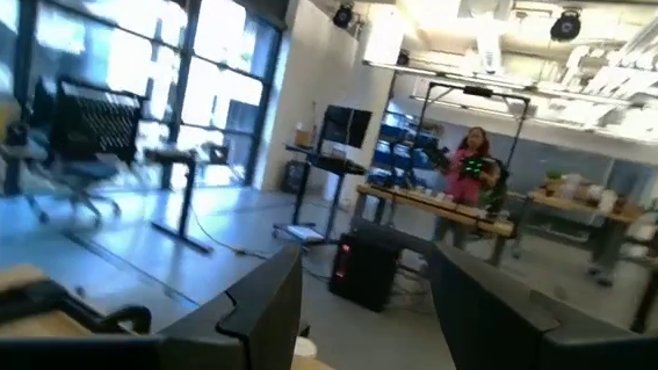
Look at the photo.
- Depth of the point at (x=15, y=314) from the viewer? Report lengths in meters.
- 0.57 m.
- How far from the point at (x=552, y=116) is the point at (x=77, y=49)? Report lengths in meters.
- 5.54 m.
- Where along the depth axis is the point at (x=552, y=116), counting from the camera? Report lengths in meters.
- 5.09 m.
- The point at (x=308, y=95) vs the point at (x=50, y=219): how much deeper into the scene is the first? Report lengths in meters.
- 2.40 m.
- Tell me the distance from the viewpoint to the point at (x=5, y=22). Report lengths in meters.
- 2.84 m.
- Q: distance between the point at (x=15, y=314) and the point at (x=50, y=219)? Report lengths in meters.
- 2.99 m.
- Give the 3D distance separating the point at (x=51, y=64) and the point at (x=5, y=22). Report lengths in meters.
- 0.38 m.
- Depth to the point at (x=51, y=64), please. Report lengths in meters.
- 3.13 m.
